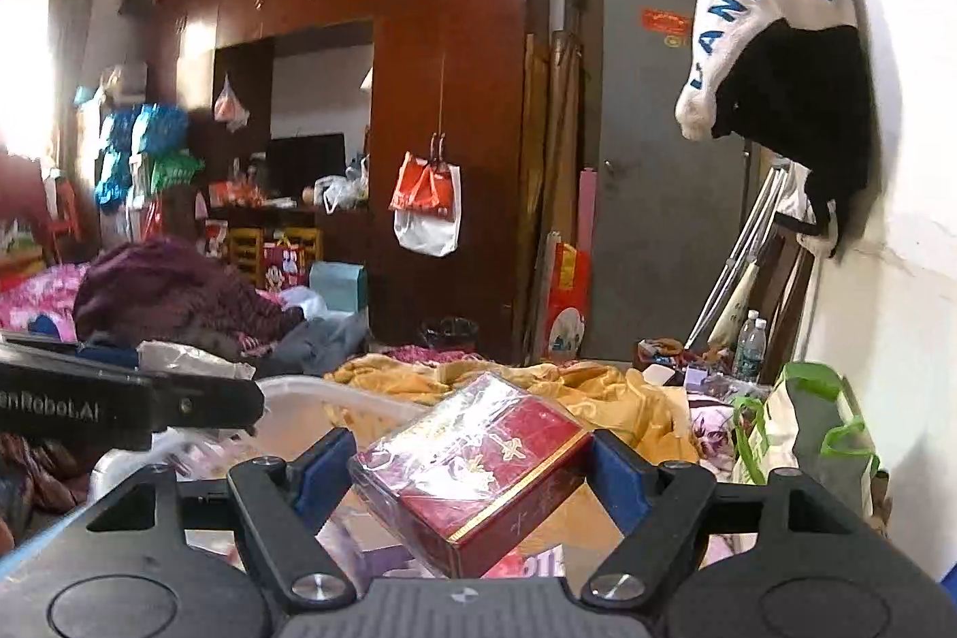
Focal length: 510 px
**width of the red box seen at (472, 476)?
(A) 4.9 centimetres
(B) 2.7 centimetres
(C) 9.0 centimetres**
(A)

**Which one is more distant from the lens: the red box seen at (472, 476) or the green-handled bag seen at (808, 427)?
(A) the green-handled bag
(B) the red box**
(A)

